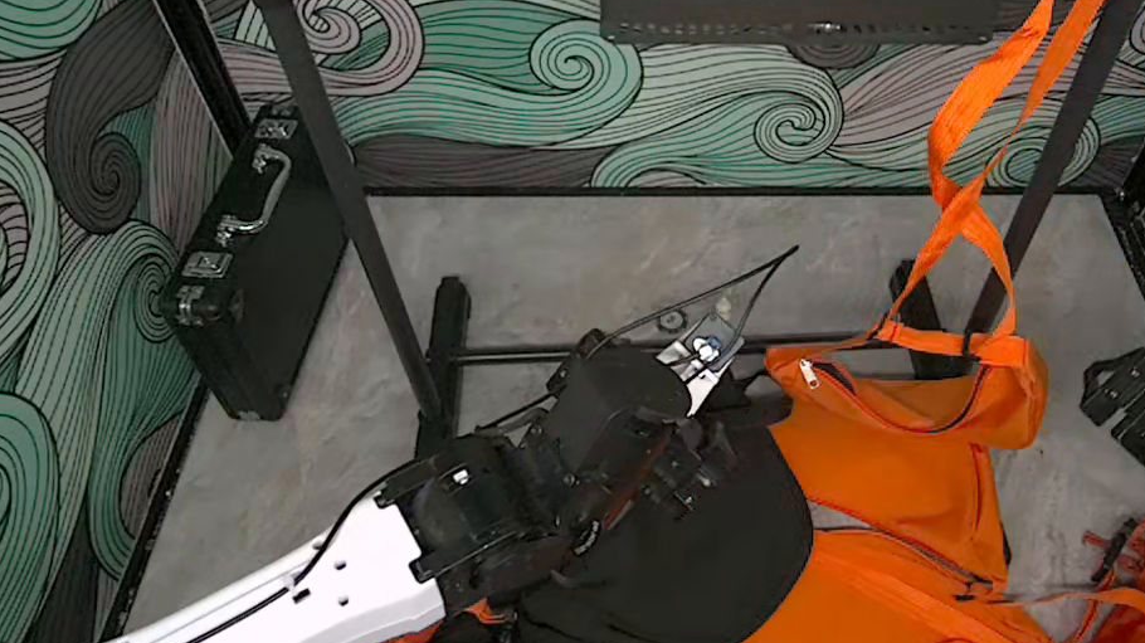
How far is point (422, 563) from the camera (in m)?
0.464
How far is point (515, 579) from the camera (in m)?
0.498
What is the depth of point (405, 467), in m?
0.503
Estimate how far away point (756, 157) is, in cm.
124.7
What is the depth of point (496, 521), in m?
0.477
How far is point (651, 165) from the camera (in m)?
1.254
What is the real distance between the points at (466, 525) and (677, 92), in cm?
78.9
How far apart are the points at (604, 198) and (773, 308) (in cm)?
28.3
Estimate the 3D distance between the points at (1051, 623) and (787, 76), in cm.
68.0
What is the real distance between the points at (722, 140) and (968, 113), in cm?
60.7
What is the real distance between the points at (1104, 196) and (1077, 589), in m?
0.584
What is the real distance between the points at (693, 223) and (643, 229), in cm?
6.7
